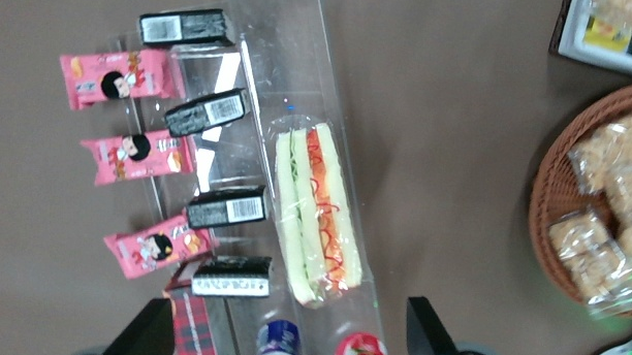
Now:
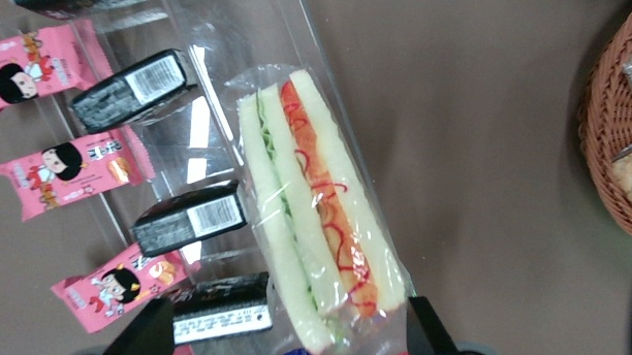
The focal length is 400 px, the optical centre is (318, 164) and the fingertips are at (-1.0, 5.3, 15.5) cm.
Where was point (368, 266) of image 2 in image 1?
[342, 259]
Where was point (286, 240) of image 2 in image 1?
[296, 235]
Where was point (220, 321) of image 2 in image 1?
[233, 284]
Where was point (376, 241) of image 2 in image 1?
[350, 245]
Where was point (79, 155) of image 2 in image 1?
[149, 145]
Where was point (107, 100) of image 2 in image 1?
[189, 117]
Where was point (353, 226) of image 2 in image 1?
[338, 233]
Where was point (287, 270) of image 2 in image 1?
[292, 252]
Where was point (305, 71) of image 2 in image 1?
[326, 125]
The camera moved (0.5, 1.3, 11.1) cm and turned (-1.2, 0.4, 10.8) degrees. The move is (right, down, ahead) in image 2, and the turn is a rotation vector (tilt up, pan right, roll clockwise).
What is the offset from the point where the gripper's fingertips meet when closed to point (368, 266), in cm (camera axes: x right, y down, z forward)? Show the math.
Match in image 1: (342, 259)
Lens distortion: small
Corrected for the turn = (342, 259) rotated by (1.2, -0.4, -10.8) degrees = (356, 244)
Disparity in y = 244 − 266 = -22 px
Pixels from centre = 244 − 164 = 80 px
Depth = (focal length × move down − pixels from centre × move ahead) ÷ disparity = (400 × 1.3 − 80 × 11.1) ÷ (-22) = (520 − 888) ÷ (-22) = -368 ÷ (-22) = 16.7 cm
Right of the camera = (x − centre x) × depth ÷ focal length = (368 − 318) × 16.7 ÷ 400 = 2.1 cm
Down from the camera = (y − centre y) × depth ÷ focal length = (266 − 164) × 16.7 ÷ 400 = 4.3 cm
From the fingertips = (right, down, depth) − fingertips = (2.1, 4.3, 16.7) − (-1.0, 5.3, 15.5) = (3.1, -1.0, 1.2) cm
Is that point where the fingertips would close? maybe
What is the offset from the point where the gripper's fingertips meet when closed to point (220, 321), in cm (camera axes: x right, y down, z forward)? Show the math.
Match in image 1: (233, 284)
Lens distortion: small
Corrected for the turn = (233, 284) rotated by (1.2, -0.4, -10.8) degrees = (254, 289)
Disparity in x = 254 − 220 = 34 px
Pixels from centre = 254 − 318 = -64 px
Depth = (focal length × move right − pixels from centre × move ahead) ÷ disparity = (400 × 0.5 − (-64) × 11.1) ÷ 34 = (200 − (-710.4)) ÷ 34 = 910.4 ÷ 34 = 26.8 cm
Right of the camera = (x − centre x) × depth ÷ focal length = (220 − 318) × 26.8 ÷ 400 = -6.6 cm
Down from the camera = (y − centre y) × depth ÷ focal length = (321 − 164) × 26.8 ÷ 400 = 10.5 cm
From the fingertips = (right, down, depth) − fingertips = (-6.6, 10.5, 26.8) − (-1.0, 5.3, 15.5) = (-5.6, 5.2, 11.3) cm
Is that point where the fingertips would close? no
